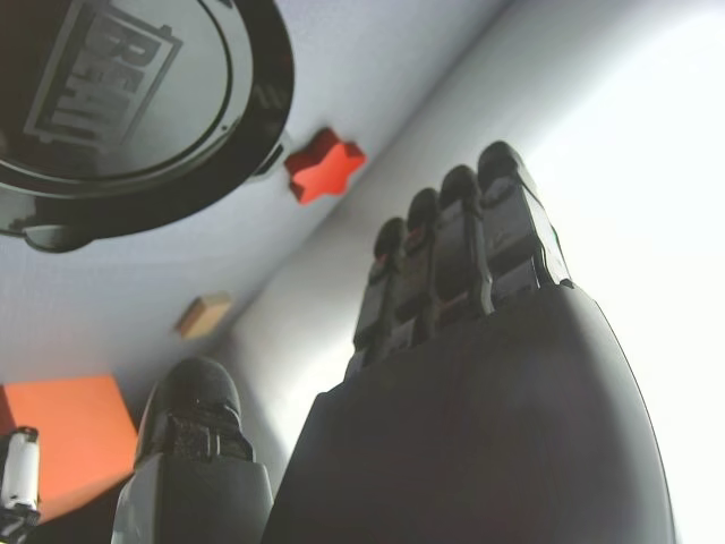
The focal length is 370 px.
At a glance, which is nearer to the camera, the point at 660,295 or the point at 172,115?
the point at 172,115

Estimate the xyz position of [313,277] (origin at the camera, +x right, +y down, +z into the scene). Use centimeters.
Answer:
(-6.9, -0.5, 36.1)

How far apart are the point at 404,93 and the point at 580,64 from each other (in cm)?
11.4

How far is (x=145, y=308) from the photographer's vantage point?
11.68 inches

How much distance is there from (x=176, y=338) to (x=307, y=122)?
0.875ft

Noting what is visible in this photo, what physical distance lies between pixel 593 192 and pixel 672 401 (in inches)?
6.52

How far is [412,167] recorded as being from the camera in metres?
0.294

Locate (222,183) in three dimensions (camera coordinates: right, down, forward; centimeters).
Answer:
(-9.0, -5.5, 20.5)

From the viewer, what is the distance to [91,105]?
0.148m

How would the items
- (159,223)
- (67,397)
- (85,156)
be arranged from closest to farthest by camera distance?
(85,156) < (159,223) < (67,397)

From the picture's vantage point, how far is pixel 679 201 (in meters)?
0.234

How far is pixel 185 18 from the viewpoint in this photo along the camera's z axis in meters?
0.140

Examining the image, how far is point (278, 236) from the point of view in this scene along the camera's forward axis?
0.314 m

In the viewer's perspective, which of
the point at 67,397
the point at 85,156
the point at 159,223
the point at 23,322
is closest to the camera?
the point at 85,156

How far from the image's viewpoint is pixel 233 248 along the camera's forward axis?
0.294 meters

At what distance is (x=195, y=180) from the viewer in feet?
0.664

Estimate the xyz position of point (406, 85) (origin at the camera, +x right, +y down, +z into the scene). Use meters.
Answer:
(0.015, -0.132, 0.247)

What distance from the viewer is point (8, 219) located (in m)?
0.152

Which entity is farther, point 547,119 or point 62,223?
point 547,119

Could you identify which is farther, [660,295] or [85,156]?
[660,295]

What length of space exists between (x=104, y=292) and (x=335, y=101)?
20.4cm

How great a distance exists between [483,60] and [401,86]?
0.200 feet

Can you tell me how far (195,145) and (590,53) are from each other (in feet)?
0.797
